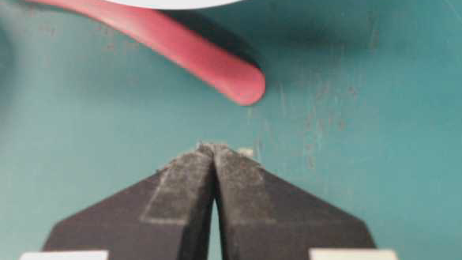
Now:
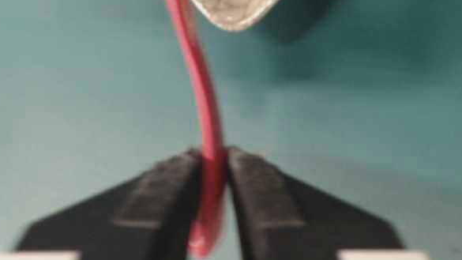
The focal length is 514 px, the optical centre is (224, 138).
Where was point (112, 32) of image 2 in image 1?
out of view
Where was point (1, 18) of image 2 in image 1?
out of view
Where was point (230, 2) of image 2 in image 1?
out of view
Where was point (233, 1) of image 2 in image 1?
out of view
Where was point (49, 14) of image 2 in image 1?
out of view
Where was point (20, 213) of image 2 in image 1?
out of view
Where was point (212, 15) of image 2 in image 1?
out of view
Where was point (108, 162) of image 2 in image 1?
out of view
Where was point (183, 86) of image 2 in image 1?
out of view
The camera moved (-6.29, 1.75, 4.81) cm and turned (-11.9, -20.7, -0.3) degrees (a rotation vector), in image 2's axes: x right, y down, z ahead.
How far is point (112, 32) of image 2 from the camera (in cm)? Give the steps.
Match in image 1: out of view, so can't triangulate
Depth by eye ≈ 20.7 cm
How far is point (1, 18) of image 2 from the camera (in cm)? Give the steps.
Match in image 1: out of view, so can't triangulate
Depth by eye ≈ 21.3 cm
